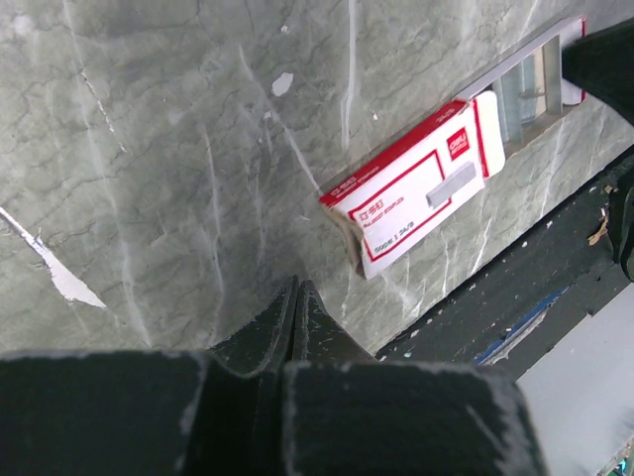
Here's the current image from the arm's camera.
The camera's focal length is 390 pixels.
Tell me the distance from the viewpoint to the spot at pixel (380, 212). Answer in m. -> 0.144
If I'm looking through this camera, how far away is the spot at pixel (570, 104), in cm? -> 17.8
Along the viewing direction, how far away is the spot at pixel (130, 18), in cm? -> 9.6
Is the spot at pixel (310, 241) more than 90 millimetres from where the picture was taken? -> yes
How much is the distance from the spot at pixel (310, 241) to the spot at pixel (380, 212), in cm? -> 2.9
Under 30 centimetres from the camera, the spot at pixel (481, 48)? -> yes
